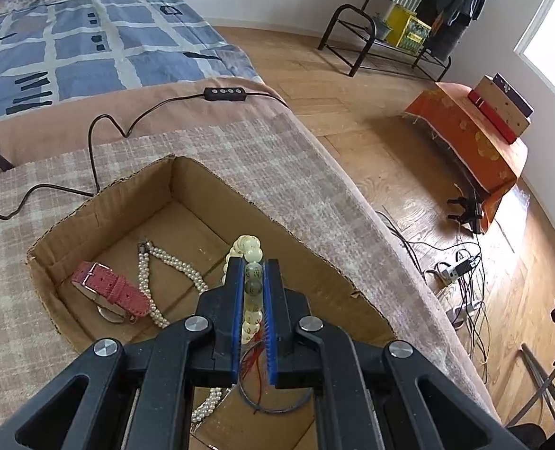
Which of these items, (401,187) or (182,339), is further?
(401,187)

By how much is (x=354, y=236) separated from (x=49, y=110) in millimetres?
427

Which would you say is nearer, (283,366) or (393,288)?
(283,366)

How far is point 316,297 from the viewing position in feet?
0.84

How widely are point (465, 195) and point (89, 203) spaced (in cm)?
151.7

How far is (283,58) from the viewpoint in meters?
1.33

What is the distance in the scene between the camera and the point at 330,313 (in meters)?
0.26

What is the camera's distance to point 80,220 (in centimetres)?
18.5

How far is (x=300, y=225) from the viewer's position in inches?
12.80

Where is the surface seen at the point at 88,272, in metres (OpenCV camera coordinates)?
(-0.122, 0.035, 0.161)

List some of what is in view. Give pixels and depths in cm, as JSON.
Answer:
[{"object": "open cardboard box", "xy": [198, 183], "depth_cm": 25.3}, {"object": "switch", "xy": [224, 93], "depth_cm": 40.4}]

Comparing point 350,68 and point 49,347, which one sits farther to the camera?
point 350,68

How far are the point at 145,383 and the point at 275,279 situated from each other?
6.3 centimetres

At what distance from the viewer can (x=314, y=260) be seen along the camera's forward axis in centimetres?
23.7

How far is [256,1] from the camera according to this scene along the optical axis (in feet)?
4.28

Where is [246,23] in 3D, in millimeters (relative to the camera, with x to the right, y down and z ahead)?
(-164, -1179, 1413)

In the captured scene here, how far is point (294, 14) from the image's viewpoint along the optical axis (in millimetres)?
1510

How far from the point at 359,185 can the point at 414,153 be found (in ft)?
1.70
